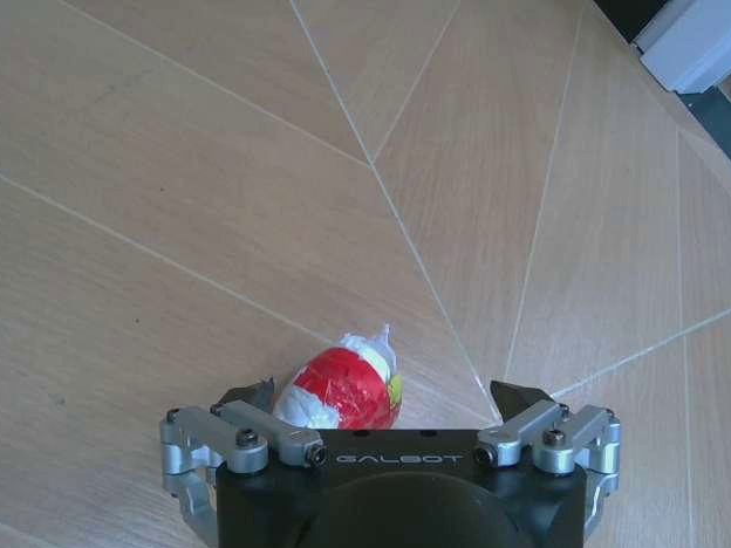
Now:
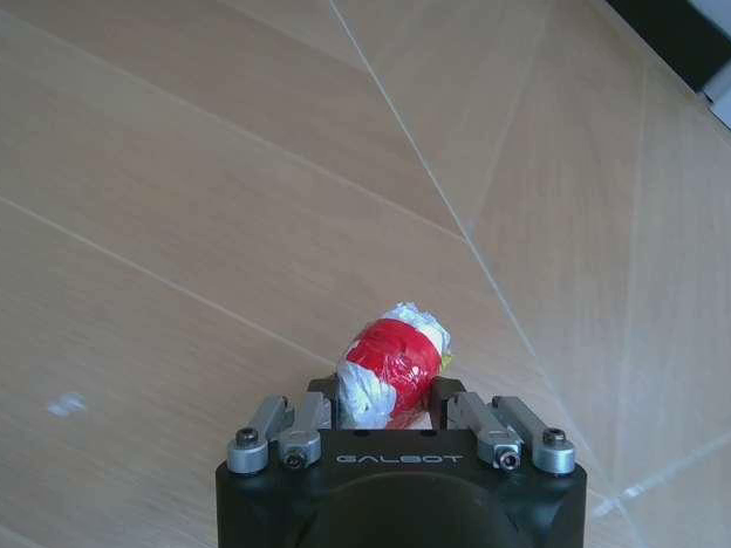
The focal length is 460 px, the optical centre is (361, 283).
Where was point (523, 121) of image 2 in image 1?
[446, 55]
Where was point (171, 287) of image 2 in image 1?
[31, 193]
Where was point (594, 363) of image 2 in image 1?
[491, 291]
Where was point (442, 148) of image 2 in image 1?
[355, 74]
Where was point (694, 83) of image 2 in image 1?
[628, 35]
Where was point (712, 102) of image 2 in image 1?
[643, 54]
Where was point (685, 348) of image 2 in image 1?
[586, 281]
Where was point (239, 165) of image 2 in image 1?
[124, 74]
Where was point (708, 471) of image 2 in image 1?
[592, 394]
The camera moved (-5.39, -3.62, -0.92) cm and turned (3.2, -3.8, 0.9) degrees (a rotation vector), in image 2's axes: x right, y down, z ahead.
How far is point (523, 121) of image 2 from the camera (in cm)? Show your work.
Same point in image 1: (446, 55)
Lens distortion: small
With the camera's turn undone = (446, 55) rotated by (-3.2, 3.8, -0.9) degrees = (472, 82)
Shift in x = 472 − 523 = -51 px
Pixels from centre = 472 − 361 = 111 px
Depth = (focal length × move right − pixels from centre × move ahead) ÷ shift = (460 × (-5.39) − 111 × (-0.92)) ÷ (-51) = (-2479.4 − (-102.12)) ÷ (-51) = -2377.28 ÷ (-51) = 46.6 cm
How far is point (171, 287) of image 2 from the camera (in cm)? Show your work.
Same point in image 1: (31, 193)
Lens distortion: small
With the camera's turn undone = (31, 193) rotated by (-3.2, 3.8, -0.9) degrees = (77, 227)
Shift in x = 77 − 171 = -94 px
Pixels from centre = 77 − 361 = -284 px
Depth = (focal length × move right − pixels from centre × move ahead) ÷ shift = (460 × (-5.39) − (-284) × (-0.92)) ÷ (-94) = (-2479.4 − 261.28) ÷ (-94) = -2740.68 ÷ (-94) = 29.2 cm
